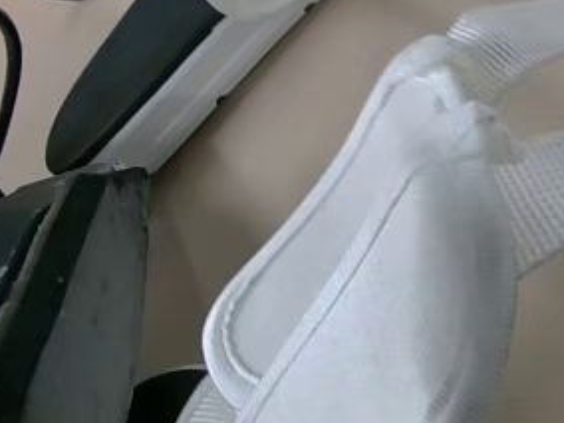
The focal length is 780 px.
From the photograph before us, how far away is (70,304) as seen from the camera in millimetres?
70

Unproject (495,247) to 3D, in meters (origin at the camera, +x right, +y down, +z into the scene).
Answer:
(0.025, 0.004, 0.090)

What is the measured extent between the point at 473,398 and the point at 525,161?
0.029m

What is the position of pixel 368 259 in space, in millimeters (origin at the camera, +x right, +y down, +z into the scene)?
(12, 6, 108)

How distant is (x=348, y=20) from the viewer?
247 mm

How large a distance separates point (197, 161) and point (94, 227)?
0.692ft

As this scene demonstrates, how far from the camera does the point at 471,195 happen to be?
0.311 ft

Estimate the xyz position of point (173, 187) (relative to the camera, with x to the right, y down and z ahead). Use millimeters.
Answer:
(-40, -10, 294)

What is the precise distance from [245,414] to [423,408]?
0.044 meters

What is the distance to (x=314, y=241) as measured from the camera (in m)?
0.156

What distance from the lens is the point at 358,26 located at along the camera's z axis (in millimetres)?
242

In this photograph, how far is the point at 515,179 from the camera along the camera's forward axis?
0.305 feet

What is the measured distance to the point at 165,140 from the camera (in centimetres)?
28.9

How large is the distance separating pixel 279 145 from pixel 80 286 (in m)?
0.181

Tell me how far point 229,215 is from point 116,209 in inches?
6.73

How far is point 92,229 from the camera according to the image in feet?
0.254

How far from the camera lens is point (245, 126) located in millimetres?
271
